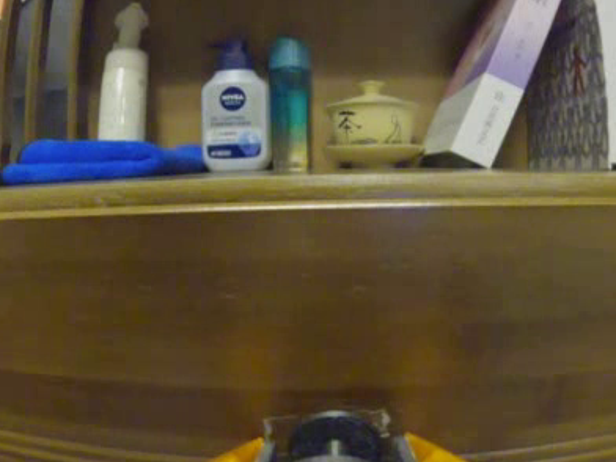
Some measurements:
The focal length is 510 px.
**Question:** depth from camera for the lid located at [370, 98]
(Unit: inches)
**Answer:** 15.5 in

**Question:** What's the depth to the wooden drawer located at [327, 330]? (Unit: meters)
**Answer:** 0.139 m

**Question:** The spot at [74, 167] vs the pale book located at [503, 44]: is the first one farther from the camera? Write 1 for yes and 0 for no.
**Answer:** 1

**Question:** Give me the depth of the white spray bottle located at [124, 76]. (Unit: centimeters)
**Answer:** 43.8 cm

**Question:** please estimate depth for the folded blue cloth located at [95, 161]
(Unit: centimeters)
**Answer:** 34.5 cm

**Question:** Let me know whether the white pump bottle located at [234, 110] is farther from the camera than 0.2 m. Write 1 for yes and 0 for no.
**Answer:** 1

